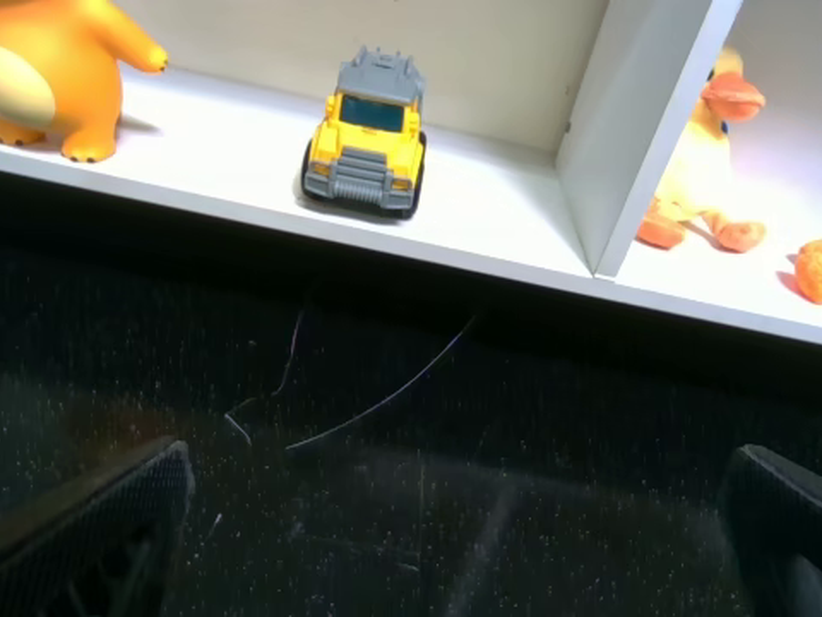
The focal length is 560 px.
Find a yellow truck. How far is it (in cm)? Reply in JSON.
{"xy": [369, 144], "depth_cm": 27.4}
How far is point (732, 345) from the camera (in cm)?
44.5
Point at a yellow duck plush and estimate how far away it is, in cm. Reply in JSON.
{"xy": [692, 197], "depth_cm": 35.2}
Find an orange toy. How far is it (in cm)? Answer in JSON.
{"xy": [48, 45], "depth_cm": 25.1}
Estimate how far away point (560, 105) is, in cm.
43.1
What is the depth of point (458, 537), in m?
0.257
